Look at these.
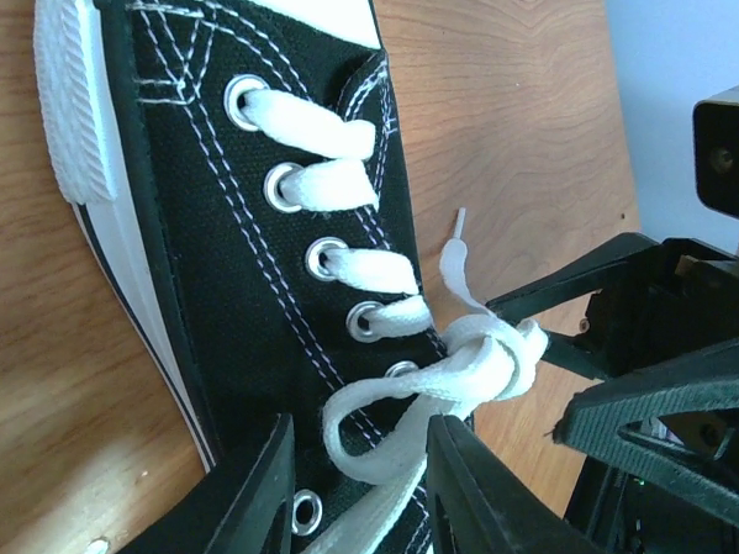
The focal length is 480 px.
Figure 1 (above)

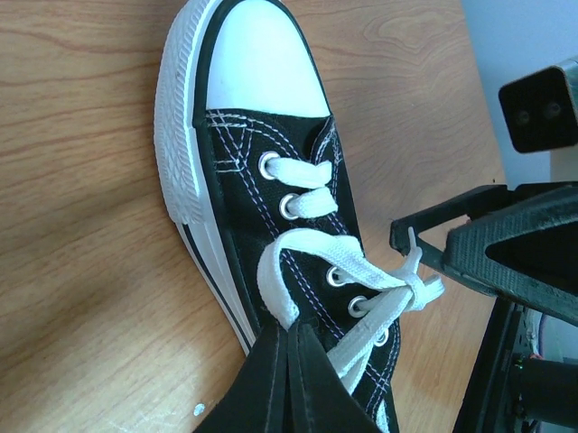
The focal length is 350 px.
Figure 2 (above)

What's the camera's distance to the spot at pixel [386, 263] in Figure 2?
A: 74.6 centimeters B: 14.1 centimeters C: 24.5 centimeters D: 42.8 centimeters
C
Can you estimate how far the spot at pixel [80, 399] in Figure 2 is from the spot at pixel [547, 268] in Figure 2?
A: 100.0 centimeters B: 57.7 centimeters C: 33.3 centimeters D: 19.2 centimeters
D
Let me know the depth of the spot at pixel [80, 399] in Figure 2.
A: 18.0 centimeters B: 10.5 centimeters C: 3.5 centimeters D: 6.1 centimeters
B
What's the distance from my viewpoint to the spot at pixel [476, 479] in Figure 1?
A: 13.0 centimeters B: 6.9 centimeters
B
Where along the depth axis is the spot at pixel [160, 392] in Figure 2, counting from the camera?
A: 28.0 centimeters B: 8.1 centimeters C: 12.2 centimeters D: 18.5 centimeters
C
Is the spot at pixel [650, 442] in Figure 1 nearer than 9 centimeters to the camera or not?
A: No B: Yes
A
